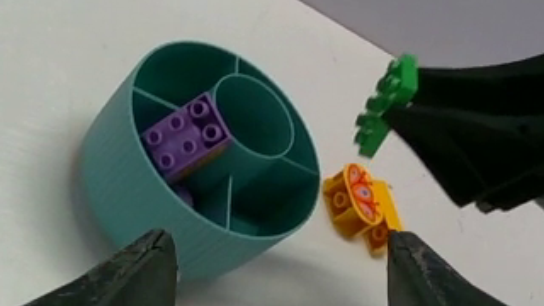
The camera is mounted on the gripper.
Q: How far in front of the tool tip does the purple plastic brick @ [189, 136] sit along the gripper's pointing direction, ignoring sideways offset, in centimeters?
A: Approximately 17.7 cm.
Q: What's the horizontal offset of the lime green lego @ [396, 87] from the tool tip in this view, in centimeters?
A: About 5.8 cm right, I think.
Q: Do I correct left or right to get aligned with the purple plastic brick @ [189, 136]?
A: Confirmed: left.
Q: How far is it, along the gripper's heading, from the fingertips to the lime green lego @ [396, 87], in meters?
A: 0.200 m ahead.
